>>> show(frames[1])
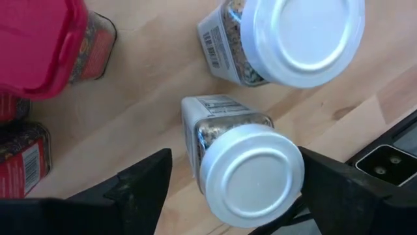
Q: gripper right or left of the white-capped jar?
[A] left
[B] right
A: A
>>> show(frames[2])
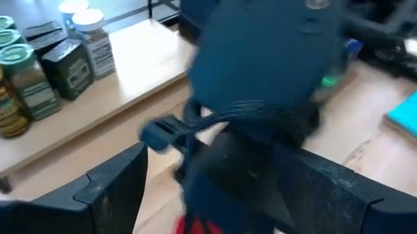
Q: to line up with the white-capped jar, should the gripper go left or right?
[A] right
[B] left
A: B
